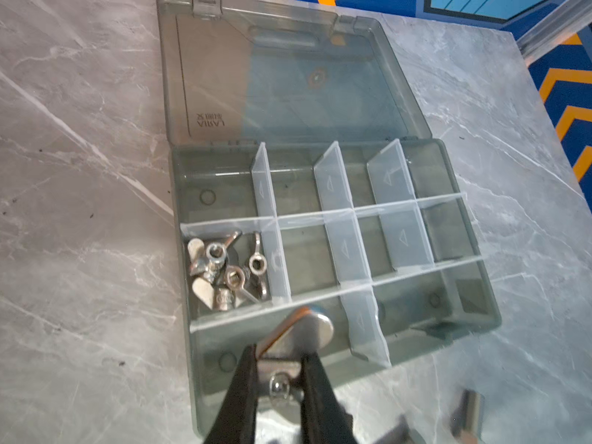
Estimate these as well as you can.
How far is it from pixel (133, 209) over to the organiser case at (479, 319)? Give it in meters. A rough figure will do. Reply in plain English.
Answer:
The organiser case at (479, 319) lies at a distance from pixel (133, 209) of about 0.36 m.
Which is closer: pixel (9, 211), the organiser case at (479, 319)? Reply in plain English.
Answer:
Of the two, pixel (9, 211) and the organiser case at (479, 319), the one nearest the camera is pixel (9, 211).
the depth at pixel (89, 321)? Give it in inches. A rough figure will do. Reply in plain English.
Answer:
The distance between the lens and pixel (89, 321) is 7 in.
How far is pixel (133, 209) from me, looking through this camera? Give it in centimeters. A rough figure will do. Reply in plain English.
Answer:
Pixel (133, 209) has a depth from the camera of 22 cm.
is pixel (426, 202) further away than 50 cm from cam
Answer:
No.
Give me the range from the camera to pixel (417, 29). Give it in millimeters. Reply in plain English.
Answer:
The estimated depth of pixel (417, 29) from the camera is 422 mm.
